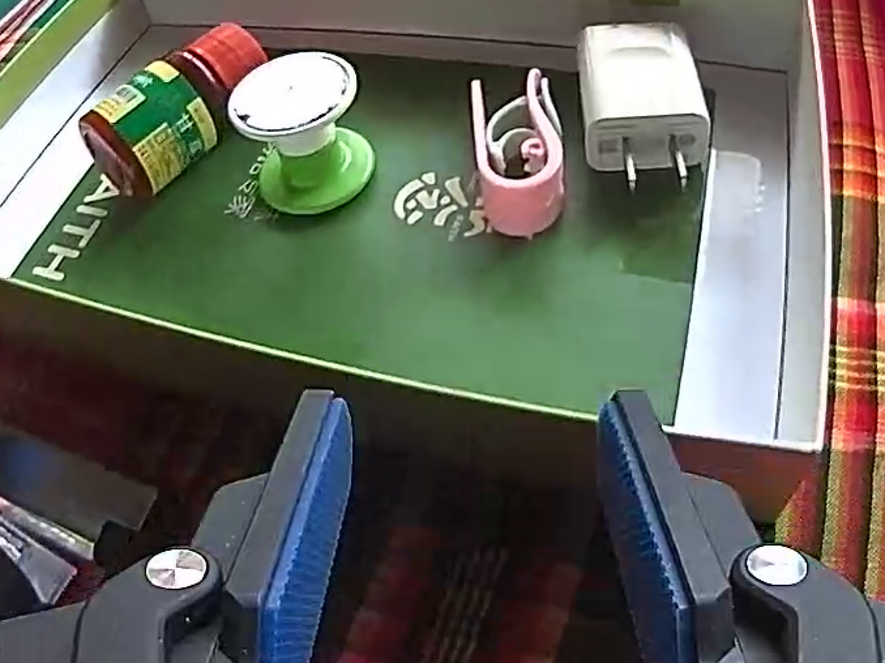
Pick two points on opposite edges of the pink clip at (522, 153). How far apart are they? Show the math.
True size ~ 2.3 cm
Opposite edges: (477, 161), (563, 147)
Size in pixels = sqrt((563 - 477)**2 + (161 - 147)**2) = 87 px
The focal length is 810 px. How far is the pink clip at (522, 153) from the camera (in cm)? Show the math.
Distance = focal length * true size / size in pixels = 810 * 2.3 / 87 = 21.4 cm
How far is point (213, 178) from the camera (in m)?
0.232
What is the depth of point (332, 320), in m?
0.193
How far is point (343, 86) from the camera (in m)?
0.202
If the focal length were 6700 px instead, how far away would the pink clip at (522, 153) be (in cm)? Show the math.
Distance = focal length * true size / size in pixels = 6700 * 2.3 / 87 = 177.1 cm
